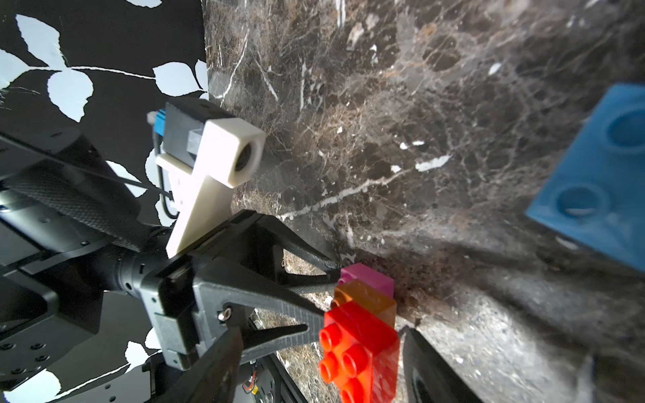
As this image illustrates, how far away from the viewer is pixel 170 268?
0.433ft

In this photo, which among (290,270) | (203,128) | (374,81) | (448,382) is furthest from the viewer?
(290,270)

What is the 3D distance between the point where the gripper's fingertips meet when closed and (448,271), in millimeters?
74

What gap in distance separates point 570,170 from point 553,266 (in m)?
0.05

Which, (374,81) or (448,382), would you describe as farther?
(374,81)

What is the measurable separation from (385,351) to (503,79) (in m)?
0.12

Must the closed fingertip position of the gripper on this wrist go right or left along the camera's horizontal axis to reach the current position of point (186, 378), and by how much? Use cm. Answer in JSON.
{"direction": "left", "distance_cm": 4.0}

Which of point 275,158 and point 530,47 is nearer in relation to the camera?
point 530,47

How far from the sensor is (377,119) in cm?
14.8

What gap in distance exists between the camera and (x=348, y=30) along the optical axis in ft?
0.53

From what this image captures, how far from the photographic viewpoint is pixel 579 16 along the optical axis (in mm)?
77

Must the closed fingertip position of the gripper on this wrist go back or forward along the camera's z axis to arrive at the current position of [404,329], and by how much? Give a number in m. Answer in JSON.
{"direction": "forward", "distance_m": 0.048}

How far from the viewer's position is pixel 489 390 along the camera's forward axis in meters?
0.11

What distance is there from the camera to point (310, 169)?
21.7 centimetres

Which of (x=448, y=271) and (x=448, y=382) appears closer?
(x=448, y=382)

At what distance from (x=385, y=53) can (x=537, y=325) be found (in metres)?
0.15

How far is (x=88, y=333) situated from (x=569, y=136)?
293 mm

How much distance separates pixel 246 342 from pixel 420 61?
18.4 cm

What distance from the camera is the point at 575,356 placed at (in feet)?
0.28

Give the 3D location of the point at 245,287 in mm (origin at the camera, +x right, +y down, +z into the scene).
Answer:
(-40, 41, 124)

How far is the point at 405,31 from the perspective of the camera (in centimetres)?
12.8

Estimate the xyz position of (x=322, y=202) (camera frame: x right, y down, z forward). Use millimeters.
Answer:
(3, -4, 205)

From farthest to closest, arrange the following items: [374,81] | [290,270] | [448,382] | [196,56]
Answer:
[196,56] → [290,270] → [374,81] → [448,382]

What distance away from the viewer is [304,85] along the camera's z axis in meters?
0.21

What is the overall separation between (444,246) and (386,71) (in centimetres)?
10.3

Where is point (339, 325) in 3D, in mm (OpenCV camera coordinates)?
(10, 51, 105)

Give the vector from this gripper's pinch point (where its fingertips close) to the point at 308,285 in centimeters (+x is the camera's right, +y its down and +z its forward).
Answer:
(-0.9, 0.8, 8.6)
